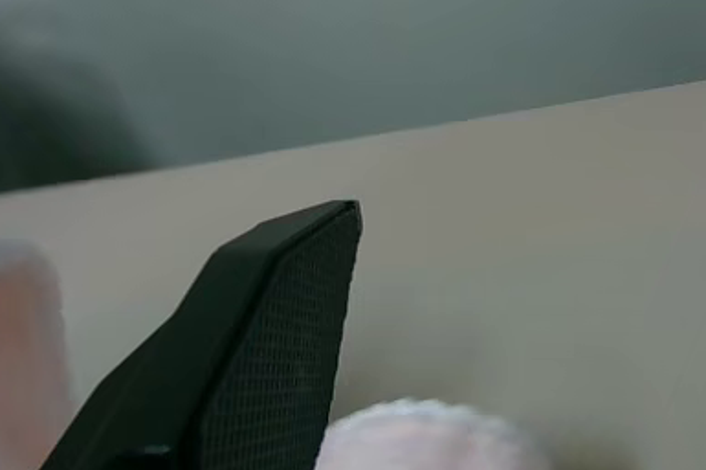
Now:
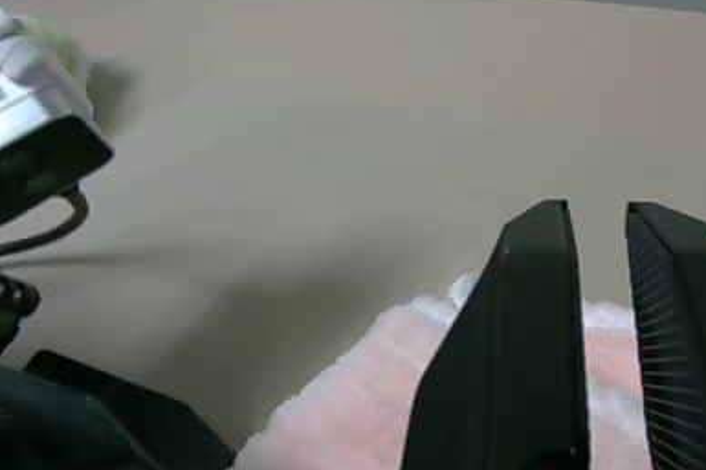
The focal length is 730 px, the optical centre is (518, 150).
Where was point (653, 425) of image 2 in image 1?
on the gripper
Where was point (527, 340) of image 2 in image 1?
on the gripper
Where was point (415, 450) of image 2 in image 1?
on the gripper
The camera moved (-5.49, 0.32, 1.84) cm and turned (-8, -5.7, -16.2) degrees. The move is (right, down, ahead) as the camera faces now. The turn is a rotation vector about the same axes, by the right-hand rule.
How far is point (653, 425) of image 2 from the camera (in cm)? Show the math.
Same point in image 1: it moves with the camera, so can't triangulate
Depth: about 7.7 cm
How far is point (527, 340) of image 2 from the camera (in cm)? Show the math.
Same point in image 1: it moves with the camera, so can't triangulate
Depth: about 6.7 cm
